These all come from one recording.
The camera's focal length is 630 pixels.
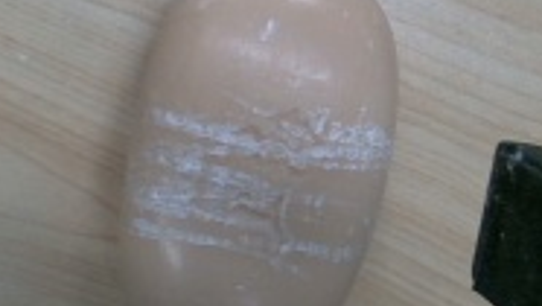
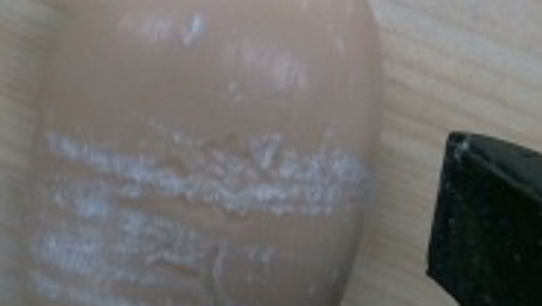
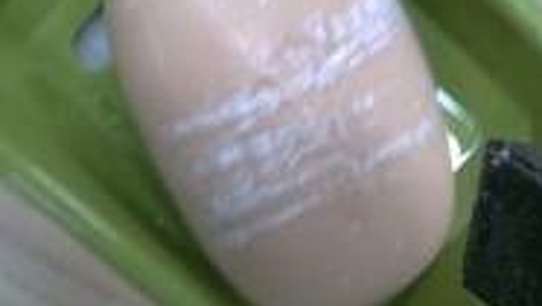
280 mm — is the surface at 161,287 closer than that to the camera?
Yep
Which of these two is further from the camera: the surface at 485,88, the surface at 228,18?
surface at 485,88
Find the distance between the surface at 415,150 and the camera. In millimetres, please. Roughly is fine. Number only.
123
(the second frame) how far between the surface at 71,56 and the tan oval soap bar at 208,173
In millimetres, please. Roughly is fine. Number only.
27
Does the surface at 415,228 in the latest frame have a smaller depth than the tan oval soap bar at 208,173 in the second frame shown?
Nope
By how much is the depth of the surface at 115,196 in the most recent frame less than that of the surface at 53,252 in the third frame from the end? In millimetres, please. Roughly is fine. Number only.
22
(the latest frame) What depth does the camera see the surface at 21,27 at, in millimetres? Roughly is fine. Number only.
129
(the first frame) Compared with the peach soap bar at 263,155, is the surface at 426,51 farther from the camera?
Yep
